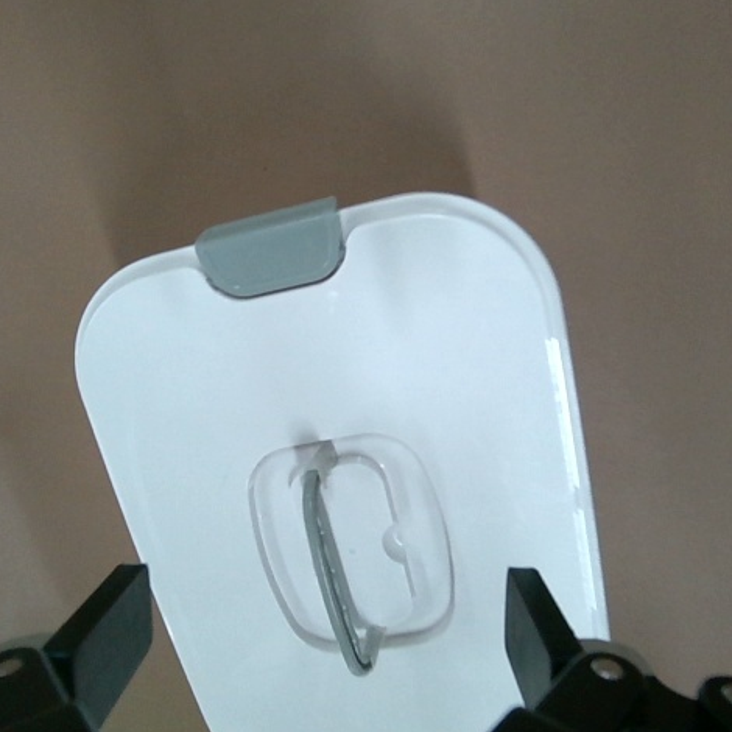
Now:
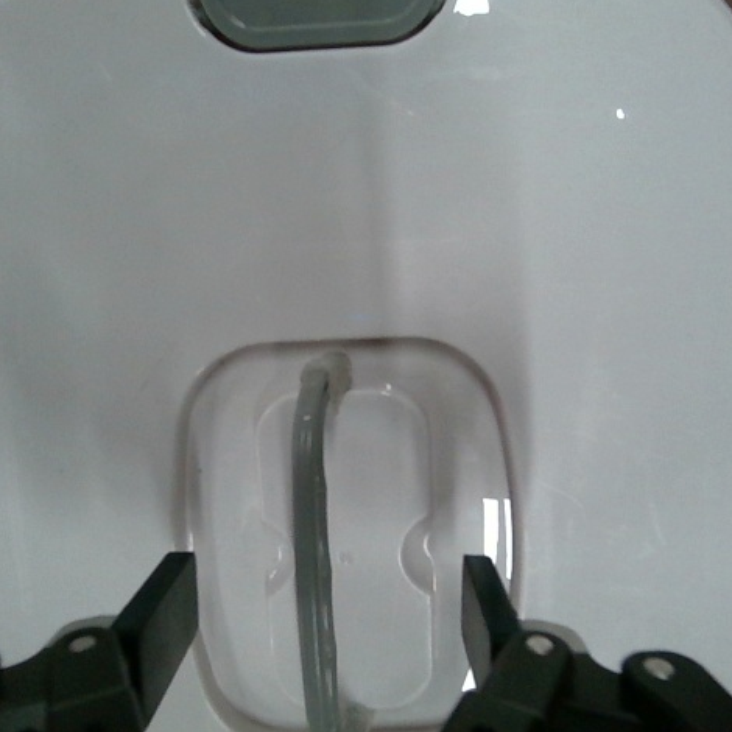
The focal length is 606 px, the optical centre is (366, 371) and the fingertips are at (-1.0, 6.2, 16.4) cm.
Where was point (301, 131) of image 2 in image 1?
[281, 336]
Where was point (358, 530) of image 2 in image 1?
[356, 536]
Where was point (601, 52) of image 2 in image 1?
[439, 271]
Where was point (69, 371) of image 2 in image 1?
[182, 477]
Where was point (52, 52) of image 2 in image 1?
[138, 317]
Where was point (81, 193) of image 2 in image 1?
[168, 386]
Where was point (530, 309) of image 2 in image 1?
[427, 410]
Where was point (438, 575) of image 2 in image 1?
[407, 553]
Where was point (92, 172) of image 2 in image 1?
[172, 374]
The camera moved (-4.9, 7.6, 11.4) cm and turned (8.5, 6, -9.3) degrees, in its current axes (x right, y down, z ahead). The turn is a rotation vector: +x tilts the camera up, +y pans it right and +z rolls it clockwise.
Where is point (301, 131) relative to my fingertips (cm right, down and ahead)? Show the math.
Same point in image 1: (281, 336)
Lens distortion: small
Corrected for the turn = (281, 336) rotated by (-8.5, -6, 9.3) degrees = (215, 407)
Parallax in y = 407 - 131 = 276 px
Pixels from centre = 407 - 371 = 36 px
Depth = (focal length * move down - pixels from centre * move ahead) / parallax = (606 * 7.6 - 36 * 11.4) / 276 = (4605.6 - 410.4) / 276 = 4195.2 / 276 = 15.2 cm
Right of the camera = (x - centre x) * depth / focal length = (301 - 366) * 15.2 / 606 = -1.6 cm
Down from the camera = (y - centre y) * depth / focal length = (131 - 371) * 15.2 / 606 = -6.0 cm
Offset = (right, down, depth) - fingertips = (-1.6, -6.0, 15.2) - (-1.0, 6.2, 16.4) = (-0.6, -12.2, -1.2) cm
Between the fingers? no
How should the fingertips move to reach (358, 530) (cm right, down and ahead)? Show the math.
Same point in image 1: (356, 536)
Lens distortion: small
Corrected for the turn = (356, 536) rotated by (-8.5, -6, 9.3) degrees = (254, 630)
Parallax in x = 254 - 358 = -104 px
Pixels from centre = 254 - 366 = -112 px
Depth = (focal length * move right - pixels from centre * move ahead) / parallax = (606 * (-4.9) - (-112) * 11.4) / (-104) = (-2969.4 - (-1276.8)) / (-104) = -1692.6 / (-104) = 16.3 cm
Right of the camera = (x - centre x) * depth / focal length = (358 - 366) * 16.3 / 606 = -0.2 cm
Down from the camera = (y - centre y) * depth / focal length = (530 - 371) * 16.3 / 606 = 4.3 cm
Offset = (right, down, depth) - fingertips = (-0.2, 4.3, 16.3) - (-1.0, 6.2, 16.4) = (0.8, -1.9, -0.1) cm
Between the fingers? no
